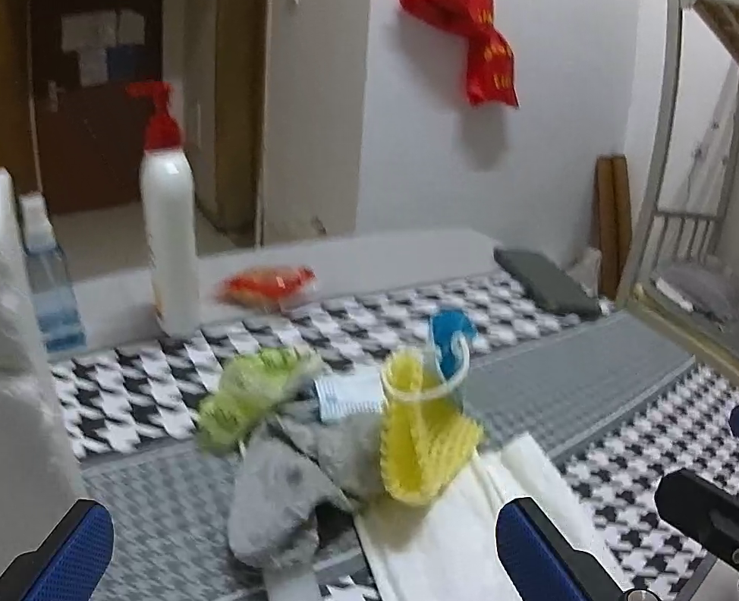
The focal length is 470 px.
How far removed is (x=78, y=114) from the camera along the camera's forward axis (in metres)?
2.88

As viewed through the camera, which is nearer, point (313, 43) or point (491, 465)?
point (491, 465)

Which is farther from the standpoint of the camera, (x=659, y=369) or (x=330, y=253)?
(x=330, y=253)

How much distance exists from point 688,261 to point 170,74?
3597mm

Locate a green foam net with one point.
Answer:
(250, 391)

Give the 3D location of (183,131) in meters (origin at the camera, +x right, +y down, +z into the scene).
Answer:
(-1.424, -1.399, 3.369)

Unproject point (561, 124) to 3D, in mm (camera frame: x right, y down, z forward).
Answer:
(842, -775, 1812)

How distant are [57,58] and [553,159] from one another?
338.5 cm

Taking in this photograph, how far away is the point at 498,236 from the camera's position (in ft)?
6.15

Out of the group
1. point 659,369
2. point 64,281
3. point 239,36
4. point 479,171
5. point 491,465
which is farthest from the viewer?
point 239,36

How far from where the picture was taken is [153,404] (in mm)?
277

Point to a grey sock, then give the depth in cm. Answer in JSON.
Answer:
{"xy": [291, 491], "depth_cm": 19.2}

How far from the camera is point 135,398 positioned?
28.0cm

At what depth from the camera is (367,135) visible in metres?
1.38

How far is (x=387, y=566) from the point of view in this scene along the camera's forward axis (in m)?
0.19

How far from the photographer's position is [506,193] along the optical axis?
1802mm

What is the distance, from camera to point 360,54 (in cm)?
129.2

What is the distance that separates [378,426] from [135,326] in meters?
0.24

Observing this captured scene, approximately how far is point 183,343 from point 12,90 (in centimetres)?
282.6

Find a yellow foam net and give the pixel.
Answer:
[422, 445]
